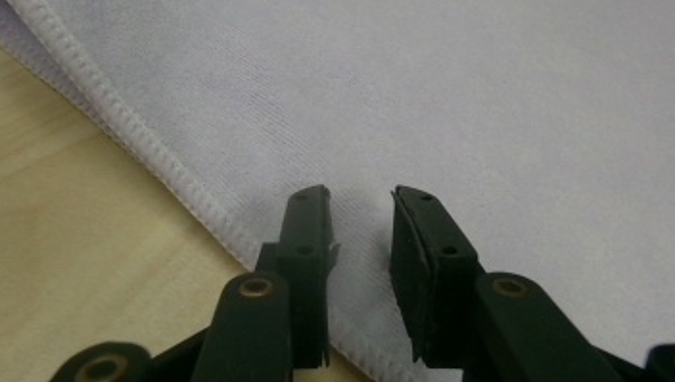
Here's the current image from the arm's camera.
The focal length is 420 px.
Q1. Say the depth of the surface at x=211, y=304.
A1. ~4.0 inches

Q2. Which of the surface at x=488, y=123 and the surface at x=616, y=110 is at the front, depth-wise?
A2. The surface at x=488, y=123

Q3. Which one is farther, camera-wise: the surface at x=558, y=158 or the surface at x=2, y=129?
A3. The surface at x=558, y=158

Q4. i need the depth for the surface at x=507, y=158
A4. ~5.9 inches

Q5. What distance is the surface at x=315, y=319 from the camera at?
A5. ~2.8 inches

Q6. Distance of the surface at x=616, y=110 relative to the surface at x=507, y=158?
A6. ~3.2 inches

